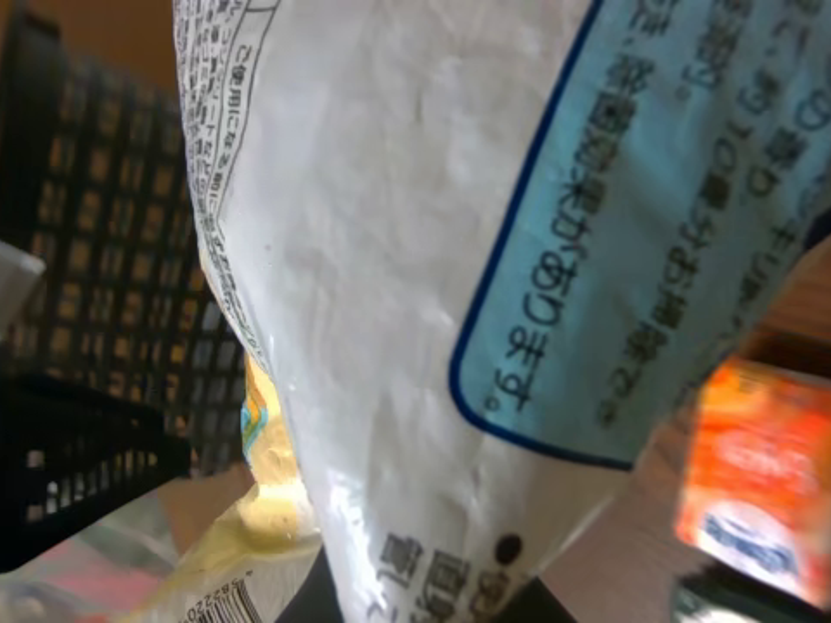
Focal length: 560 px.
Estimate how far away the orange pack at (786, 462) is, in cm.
19.5
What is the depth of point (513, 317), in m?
0.064
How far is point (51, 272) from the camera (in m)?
0.411
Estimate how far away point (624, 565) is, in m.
0.260
